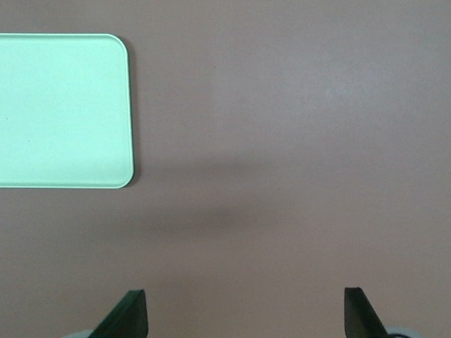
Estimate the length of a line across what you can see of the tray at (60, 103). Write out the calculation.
Real size ≈ 26.8 cm
Edge pixels: (60, 34), (60, 187)
Size in pixels = 187 − 34 = 153 px
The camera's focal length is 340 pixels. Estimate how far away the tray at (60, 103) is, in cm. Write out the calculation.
Depth = focal length × real size ÷ size in pixels = 340 × 26.8 ÷ 153 = 59.6 cm
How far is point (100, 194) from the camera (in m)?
0.615
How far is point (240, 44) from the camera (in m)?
0.569
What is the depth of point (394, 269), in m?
0.625
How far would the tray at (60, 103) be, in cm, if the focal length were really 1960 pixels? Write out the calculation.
Depth = focal length × real size ÷ size in pixels = 1960 × 26.8 ÷ 153 = 343.3 cm
